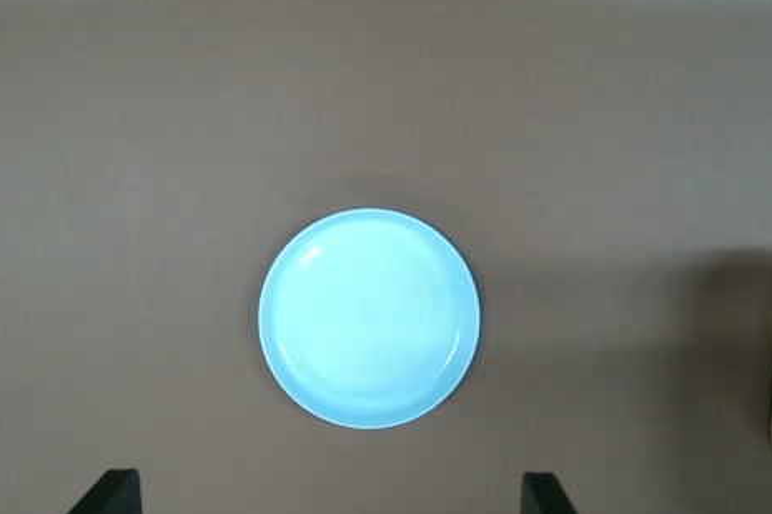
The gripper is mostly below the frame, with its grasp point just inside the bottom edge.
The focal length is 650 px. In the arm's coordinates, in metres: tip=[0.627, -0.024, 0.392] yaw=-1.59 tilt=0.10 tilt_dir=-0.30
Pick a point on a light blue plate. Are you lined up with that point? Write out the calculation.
Light blue plate: pixel (368, 306)
Where the gripper would land: (348, 339)
Offset right in the image ≈ 0.017 m
Offset up in the image ≈ 0.027 m
Image right, in the arm's axes = (cos(yaw), sin(yaw)) = (cos(-1.59), sin(-1.59)) = (-0.019, -1.000)
Image up, in the arm's axes = (-sin(yaw), cos(yaw)) = (1.000, -0.019)
Move = offset right × image right + offset up × image up = 0.017 × (-0.019, -1.000) + 0.027 × (1.000, -0.019) = (0.027, -0.018) m
Goal = tip + move = (0.627, -0.024) + (0.027, -0.018) = (0.654, -0.042) m
Distance to move = √(0.027² + (-0.018)²) = 0.032 m
Lined up (within 0.02 m)? 0.032 ≥ 0.02, so no
